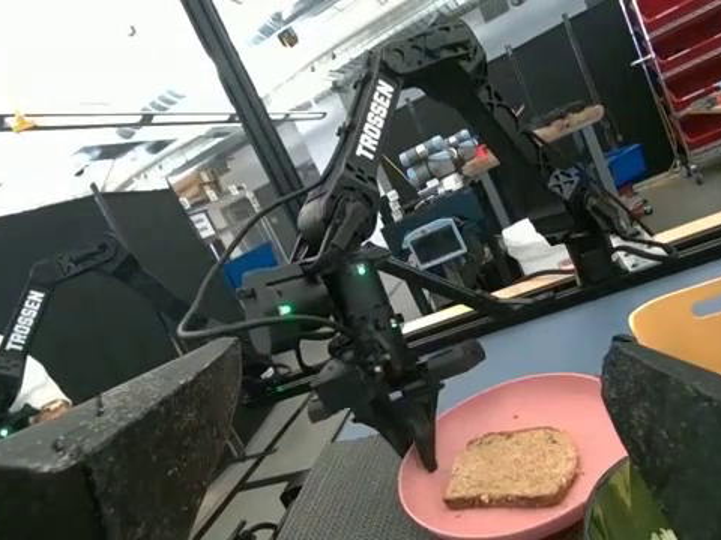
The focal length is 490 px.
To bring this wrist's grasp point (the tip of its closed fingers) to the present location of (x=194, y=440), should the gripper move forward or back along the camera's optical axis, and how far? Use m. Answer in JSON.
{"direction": "back", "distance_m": 0.025}

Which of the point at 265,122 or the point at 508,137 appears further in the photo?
the point at 265,122

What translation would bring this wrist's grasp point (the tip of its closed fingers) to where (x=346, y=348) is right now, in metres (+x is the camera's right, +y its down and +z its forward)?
(-0.025, 0.050, 0.316)

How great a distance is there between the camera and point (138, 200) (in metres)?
2.989

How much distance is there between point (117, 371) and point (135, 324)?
293 millimetres

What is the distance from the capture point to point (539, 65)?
155.36 inches

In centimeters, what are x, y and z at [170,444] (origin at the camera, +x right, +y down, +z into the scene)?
(-3.0, 2.8, 7.7)

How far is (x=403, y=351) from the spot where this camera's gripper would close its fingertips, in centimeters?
33.1

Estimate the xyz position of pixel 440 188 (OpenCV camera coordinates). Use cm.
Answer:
(46.1, -46.8, 276.7)

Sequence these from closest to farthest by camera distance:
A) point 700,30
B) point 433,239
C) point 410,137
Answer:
point 433,239 → point 700,30 → point 410,137

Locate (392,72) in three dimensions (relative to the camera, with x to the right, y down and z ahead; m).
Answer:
(0.034, -0.209, 0.511)

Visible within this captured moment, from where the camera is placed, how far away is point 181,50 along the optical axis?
3717mm

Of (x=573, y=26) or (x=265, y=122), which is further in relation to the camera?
(x=573, y=26)

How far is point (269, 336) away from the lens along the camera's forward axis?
1.328ft

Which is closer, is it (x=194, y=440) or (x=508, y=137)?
(x=194, y=440)

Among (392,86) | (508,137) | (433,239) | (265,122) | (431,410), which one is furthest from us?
(433,239)

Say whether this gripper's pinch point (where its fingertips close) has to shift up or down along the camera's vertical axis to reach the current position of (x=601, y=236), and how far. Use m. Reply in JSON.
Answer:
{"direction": "up", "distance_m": 0.064}

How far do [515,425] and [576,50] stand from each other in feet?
13.234

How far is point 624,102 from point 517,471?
162.67 inches

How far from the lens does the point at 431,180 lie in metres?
2.798

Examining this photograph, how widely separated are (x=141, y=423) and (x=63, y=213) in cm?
281.5

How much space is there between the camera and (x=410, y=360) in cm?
43.5

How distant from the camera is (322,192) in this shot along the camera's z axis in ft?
1.483

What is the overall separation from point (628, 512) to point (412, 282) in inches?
20.72

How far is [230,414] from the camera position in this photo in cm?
10.0

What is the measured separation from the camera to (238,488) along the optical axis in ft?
8.268

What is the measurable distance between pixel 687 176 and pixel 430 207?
2405 millimetres
